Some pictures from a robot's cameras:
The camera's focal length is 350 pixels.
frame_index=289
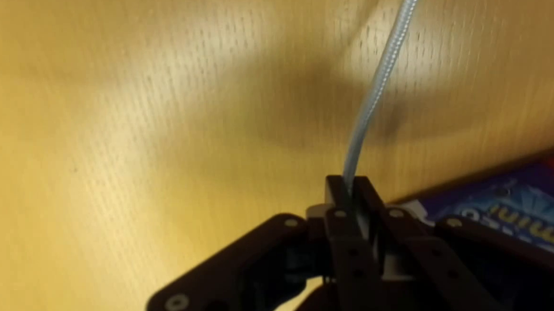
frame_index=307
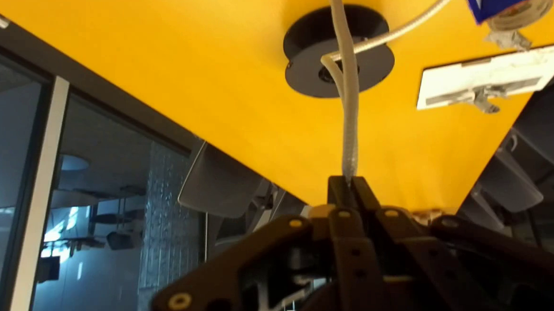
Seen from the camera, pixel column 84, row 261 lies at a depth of three thousand seven hundred eleven millimetres.
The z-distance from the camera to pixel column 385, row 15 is five hundred ninety-one millimetres.
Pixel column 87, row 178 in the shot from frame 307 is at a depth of three thousand nine hundred ten millimetres.
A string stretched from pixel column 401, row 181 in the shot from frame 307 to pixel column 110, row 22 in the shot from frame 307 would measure one thousand four hundred twenty-three millimetres.
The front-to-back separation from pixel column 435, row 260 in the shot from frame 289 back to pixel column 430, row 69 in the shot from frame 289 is one hundred eleven millimetres.
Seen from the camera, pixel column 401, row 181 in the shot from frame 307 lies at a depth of one thousand six hundred fifty-seven millimetres.
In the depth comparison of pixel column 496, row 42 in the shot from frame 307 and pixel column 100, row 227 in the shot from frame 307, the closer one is pixel column 496, row 42 in the shot from frame 307.
